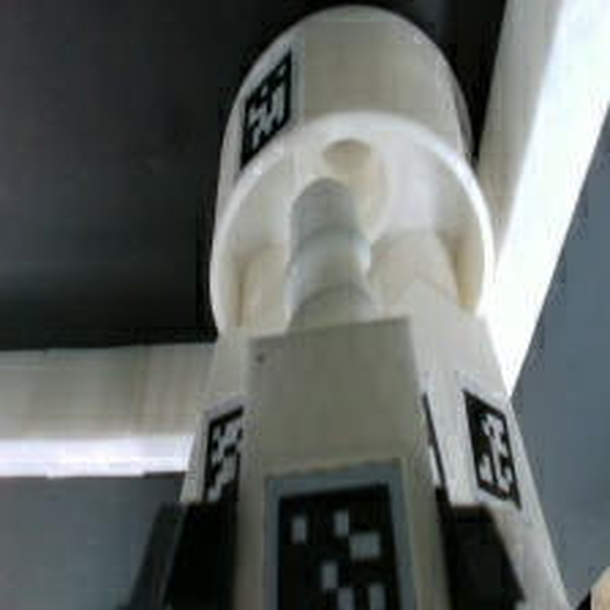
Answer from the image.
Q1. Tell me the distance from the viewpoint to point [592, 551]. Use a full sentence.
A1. Along the camera's viewing axis, point [592, 551] is 33.7 centimetres out.

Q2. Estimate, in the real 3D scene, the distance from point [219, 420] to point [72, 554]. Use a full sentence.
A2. Point [72, 554] lies at a distance from point [219, 420] of about 26.1 centimetres.

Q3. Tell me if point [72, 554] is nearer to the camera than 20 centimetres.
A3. No

